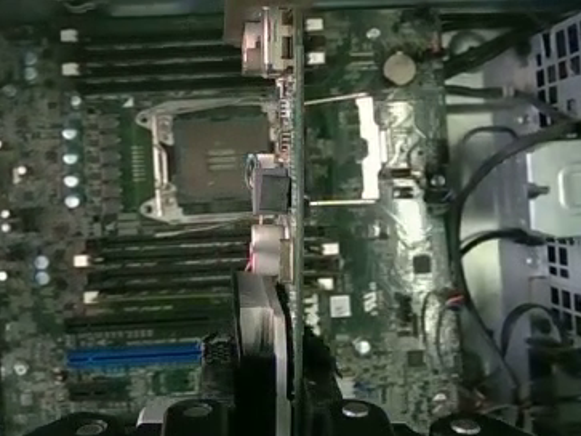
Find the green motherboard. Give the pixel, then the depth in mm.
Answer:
(96, 181), 378 mm

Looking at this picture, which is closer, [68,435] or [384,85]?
[68,435]

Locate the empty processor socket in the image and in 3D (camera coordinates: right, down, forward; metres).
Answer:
[200,165], at (-0.055, -0.032, 0.384)

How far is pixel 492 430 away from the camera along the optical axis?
0.105 metres

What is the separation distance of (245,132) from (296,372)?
0.266 metres

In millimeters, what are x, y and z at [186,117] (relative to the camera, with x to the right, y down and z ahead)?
(-64, -62, 382)

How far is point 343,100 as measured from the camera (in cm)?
39.2

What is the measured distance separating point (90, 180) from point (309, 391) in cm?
28.4

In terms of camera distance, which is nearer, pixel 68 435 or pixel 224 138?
pixel 68 435

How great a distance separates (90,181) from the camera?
378 mm

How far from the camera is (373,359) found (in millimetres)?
403

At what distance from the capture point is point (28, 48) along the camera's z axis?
1.212 feet

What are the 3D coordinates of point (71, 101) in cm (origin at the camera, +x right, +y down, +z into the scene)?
(-13.4, -7.1, 37.1)

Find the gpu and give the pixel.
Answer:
(269, 331)

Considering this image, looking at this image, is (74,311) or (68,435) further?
(74,311)

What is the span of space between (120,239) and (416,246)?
0.602 ft

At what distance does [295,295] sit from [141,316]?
26.2 cm

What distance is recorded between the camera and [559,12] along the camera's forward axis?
15.52 inches

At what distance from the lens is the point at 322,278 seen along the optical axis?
39.3cm

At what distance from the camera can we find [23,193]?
14.70 inches
